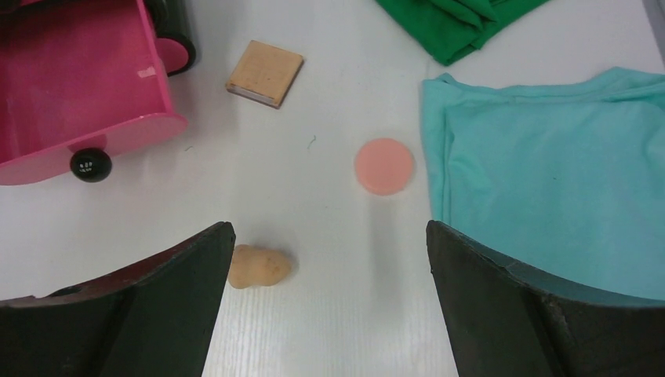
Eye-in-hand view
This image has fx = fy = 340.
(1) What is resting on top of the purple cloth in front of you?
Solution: There's no purple cloth; the cloths are teal and green.
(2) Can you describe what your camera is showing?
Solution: I see my two dark gripper fingers over a white surface with a pink open container, a square tan block, a round pinkish disc, a lumpy tan object, and green and teal cloths.
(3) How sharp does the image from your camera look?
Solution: Slightly soft and a bit blurry
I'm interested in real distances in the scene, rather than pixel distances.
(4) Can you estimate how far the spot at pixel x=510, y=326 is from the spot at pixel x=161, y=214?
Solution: Going straight from the spot at pixel x=161, y=214 to the spot at pixel x=510, y=326 covers 345 mm.
